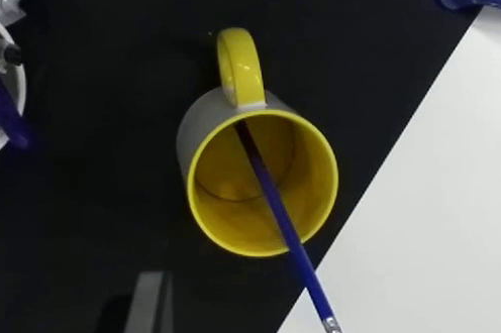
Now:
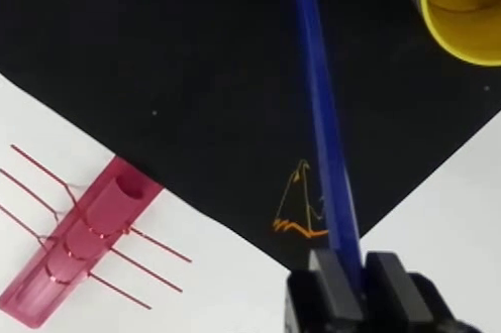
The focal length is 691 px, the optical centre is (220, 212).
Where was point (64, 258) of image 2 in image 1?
out of view
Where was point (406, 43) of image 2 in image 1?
hidden
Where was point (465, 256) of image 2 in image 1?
out of view
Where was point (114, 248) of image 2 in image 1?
out of view
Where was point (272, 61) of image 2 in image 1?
[88, 275]
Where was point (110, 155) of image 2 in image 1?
out of view
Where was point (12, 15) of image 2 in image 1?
out of view
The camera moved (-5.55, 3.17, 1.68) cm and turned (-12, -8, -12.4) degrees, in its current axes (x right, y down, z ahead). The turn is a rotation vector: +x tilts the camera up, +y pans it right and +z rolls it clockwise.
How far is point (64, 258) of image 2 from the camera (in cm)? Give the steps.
Match in image 1: out of view, so can't triangulate
Depth by eye ≈ 54.9 cm
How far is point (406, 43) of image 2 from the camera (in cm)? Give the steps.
Match in image 1: hidden, so can't triangulate
Depth by eye ≈ 45.1 cm
